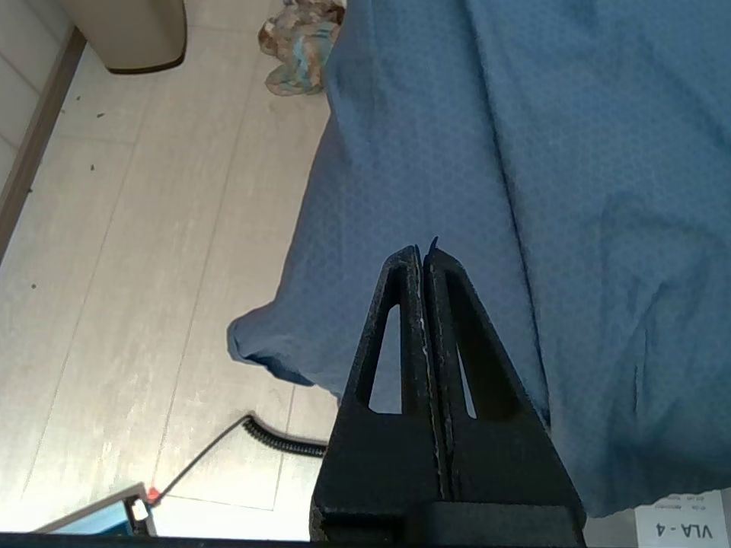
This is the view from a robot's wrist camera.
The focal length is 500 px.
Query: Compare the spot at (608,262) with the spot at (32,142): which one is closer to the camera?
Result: The spot at (608,262).
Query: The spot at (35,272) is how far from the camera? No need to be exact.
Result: 36 inches.
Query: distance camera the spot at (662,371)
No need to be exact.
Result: 12 inches.
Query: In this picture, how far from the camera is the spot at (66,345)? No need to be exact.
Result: 35 inches.
